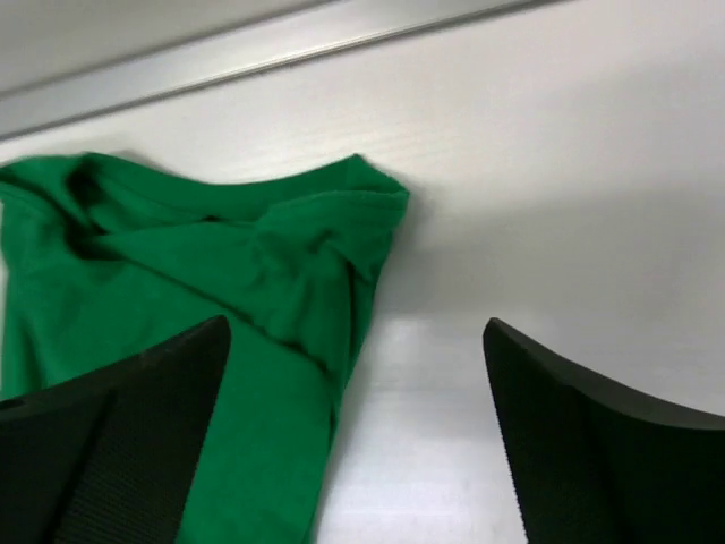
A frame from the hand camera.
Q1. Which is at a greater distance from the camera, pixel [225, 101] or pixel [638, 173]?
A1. Ranking pixel [225, 101] and pixel [638, 173] by depth, the farther comes out as pixel [225, 101].

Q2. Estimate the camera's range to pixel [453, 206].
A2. Measured from the camera, pixel [453, 206] is 18.1 cm away.

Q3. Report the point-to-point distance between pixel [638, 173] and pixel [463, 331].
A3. The estimated distance from pixel [463, 331] to pixel [638, 173] is 8.9 cm.

